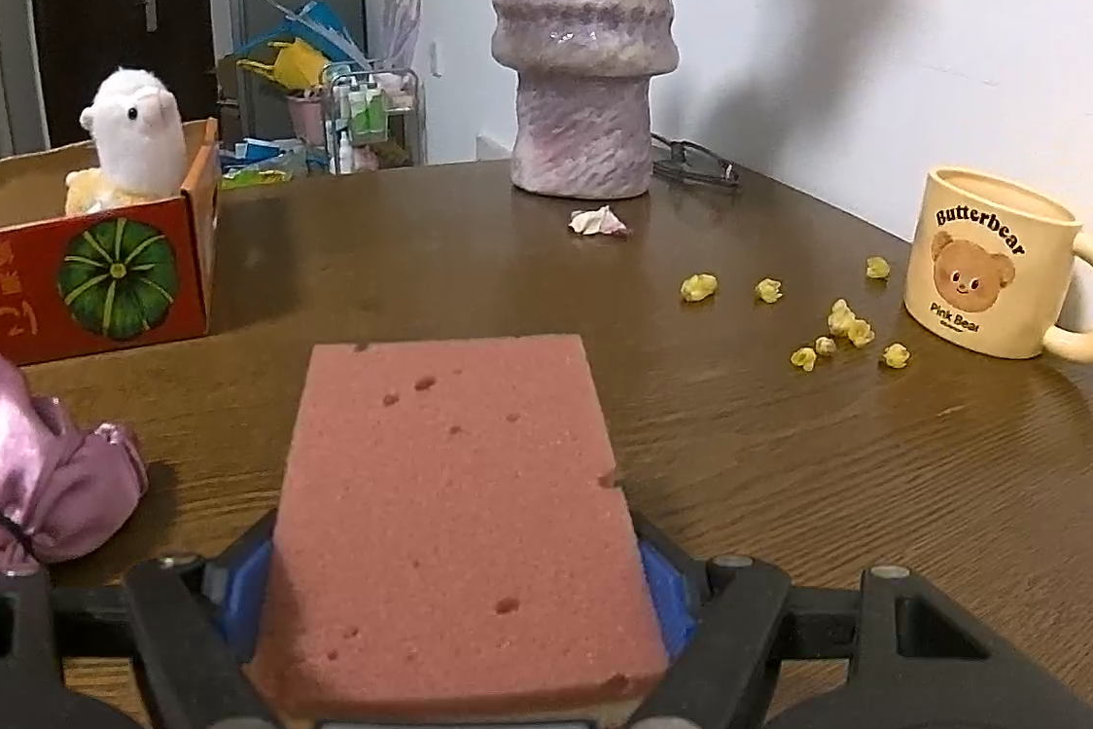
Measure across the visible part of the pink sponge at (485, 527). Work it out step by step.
Physical size ≈ 6.1 cm
Endpoints: (274, 536), (629, 521)
Apparent size = √((629 − 274)² + (536 − 521)²) = 355 px
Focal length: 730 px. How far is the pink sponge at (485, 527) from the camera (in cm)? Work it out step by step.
Distance from the camera = focal length × physical size / apparent size = 730 × 6.1 / 355 = 12.5 cm
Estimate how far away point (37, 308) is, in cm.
29.6
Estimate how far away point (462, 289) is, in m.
0.369
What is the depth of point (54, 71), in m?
3.893
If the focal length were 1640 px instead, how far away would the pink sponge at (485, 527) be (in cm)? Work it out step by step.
Distance from the camera = focal length × physical size / apparent size = 1640 × 6.1 / 355 = 28.2 cm
